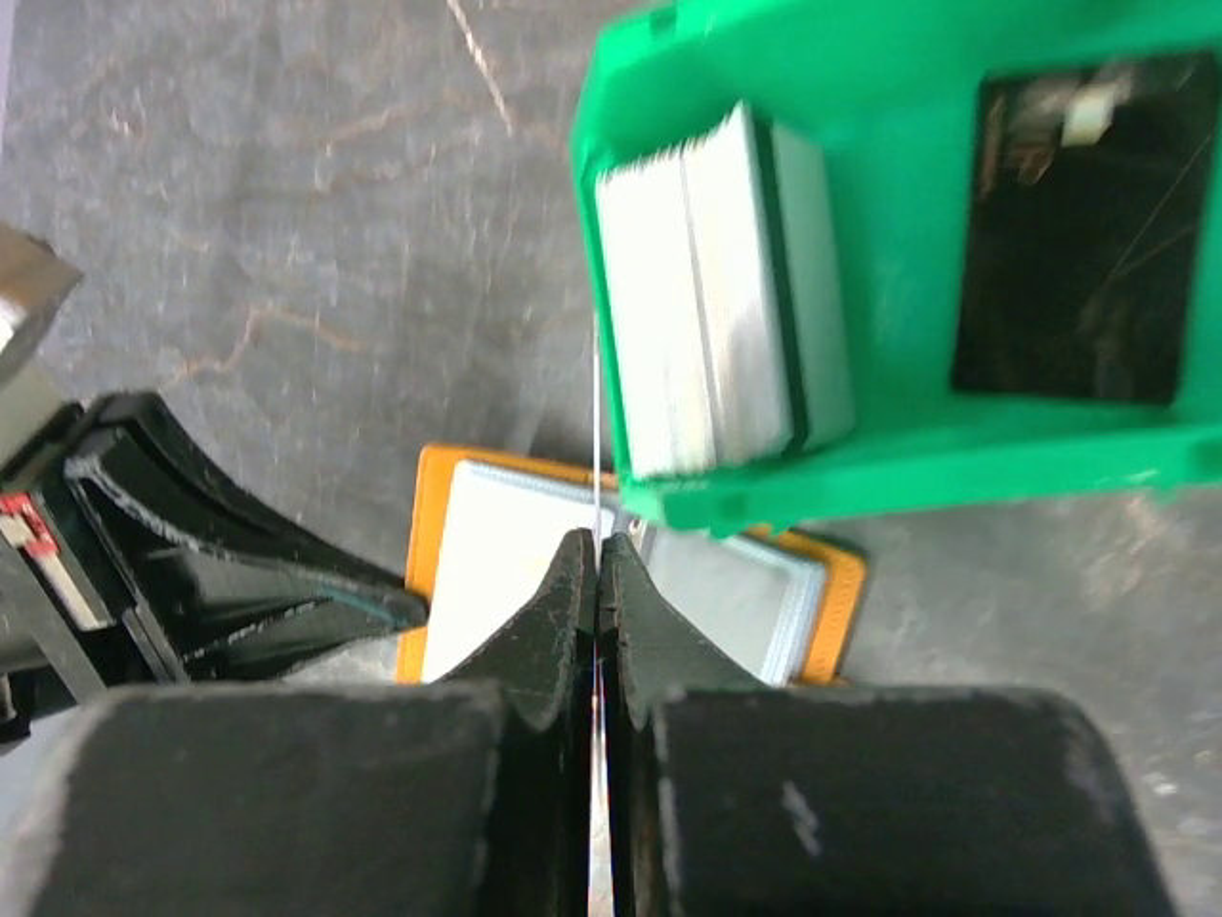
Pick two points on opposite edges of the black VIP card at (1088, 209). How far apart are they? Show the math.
True span ≈ 8.4 cm
Opposite edges: (1070, 395), (1102, 66)
Span in pixels = sqrt((1102 - 1070)^2 + (395 - 66)^2) = 331 px
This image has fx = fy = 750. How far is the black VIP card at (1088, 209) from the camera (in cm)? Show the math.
Depth = focal length * true span / span in pixels = 750 * 8.4 / 331 = 19.0 cm
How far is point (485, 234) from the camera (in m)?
0.296
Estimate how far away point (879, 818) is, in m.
0.031
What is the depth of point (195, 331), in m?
0.397
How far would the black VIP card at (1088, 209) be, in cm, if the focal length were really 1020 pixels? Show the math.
Depth = focal length * true span / span in pixels = 1020 * 8.4 / 331 = 25.9 cm
